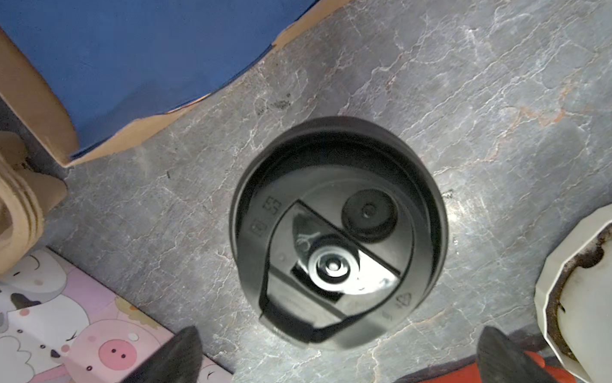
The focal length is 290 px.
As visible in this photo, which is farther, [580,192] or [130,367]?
[130,367]

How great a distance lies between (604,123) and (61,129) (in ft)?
1.166

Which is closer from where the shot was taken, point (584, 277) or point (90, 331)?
point (584, 277)

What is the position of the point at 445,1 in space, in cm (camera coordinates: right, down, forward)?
(8.9, -11.4, 17.1)

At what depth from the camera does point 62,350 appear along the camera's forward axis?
25.0 cm

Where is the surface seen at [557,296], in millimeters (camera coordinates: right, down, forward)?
(206, 80, 219)

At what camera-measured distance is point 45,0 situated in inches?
7.06

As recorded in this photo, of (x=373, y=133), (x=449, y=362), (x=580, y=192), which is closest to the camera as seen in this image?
(x=373, y=133)

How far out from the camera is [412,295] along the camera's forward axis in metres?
0.105

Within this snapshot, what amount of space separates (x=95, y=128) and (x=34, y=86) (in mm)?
39

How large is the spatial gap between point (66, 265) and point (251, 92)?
0.231 m

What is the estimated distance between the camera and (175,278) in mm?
282

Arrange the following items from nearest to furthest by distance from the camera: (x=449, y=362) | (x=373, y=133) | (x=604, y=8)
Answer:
1. (x=373, y=133)
2. (x=604, y=8)
3. (x=449, y=362)

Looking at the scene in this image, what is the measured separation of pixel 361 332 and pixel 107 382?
0.242 metres

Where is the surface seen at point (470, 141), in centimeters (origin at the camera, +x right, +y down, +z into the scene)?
(11.9, -3.4, 19.6)

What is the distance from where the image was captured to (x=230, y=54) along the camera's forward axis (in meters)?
0.170

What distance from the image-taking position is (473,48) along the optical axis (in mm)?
176

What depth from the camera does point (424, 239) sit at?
0.319 feet

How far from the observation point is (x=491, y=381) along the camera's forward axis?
0.265ft

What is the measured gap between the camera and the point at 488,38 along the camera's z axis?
17.3cm

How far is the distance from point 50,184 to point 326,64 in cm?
23.6

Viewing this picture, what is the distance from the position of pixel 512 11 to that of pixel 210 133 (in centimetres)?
22.0

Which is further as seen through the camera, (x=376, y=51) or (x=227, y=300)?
(x=227, y=300)
